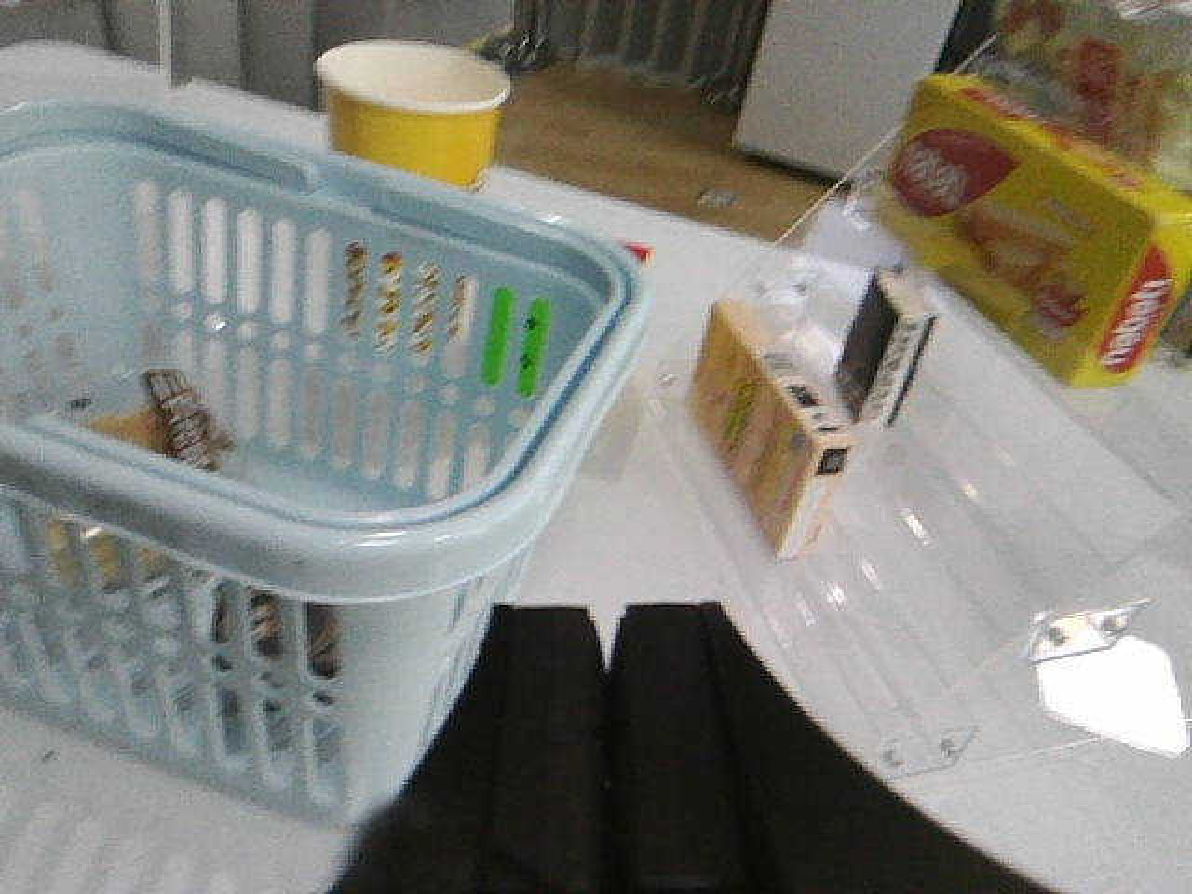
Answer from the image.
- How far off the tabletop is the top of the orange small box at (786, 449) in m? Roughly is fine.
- Approximately 0.09 m
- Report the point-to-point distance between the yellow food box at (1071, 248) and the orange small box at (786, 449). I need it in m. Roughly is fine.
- Approximately 0.17 m
